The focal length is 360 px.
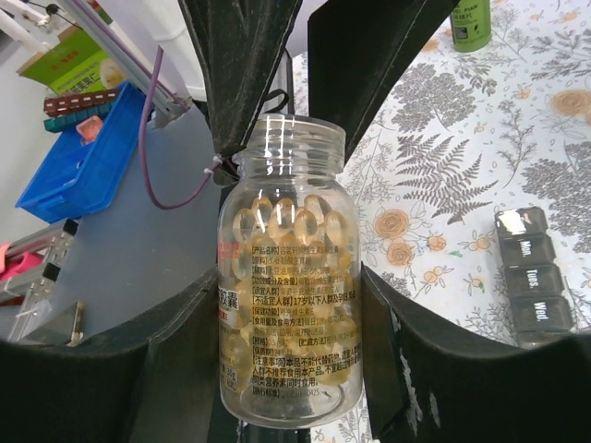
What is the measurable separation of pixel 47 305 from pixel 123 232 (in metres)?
0.190

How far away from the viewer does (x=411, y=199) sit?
16.55 inches

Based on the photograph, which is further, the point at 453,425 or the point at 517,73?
the point at 517,73

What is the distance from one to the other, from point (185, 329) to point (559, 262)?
34.4cm

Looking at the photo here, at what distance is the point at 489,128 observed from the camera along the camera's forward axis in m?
0.424

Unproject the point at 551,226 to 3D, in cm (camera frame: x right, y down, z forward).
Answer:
(23.8, 0.1, 33.4)

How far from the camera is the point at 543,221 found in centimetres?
31.7

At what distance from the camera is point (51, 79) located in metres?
0.889

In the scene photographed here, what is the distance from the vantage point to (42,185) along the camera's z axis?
811 millimetres

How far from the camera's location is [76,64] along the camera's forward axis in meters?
0.874

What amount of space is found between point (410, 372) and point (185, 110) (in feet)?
2.822

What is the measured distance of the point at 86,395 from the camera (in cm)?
5.3

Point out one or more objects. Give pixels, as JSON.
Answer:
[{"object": "clear pill bottle", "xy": [285, 305]}]

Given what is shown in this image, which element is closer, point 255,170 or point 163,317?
point 163,317

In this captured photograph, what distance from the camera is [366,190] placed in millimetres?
458

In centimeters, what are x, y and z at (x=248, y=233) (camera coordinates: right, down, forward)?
(-1.4, 0.3, 11.1)

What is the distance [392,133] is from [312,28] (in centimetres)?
35.6

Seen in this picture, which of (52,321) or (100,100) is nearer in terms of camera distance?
(52,321)
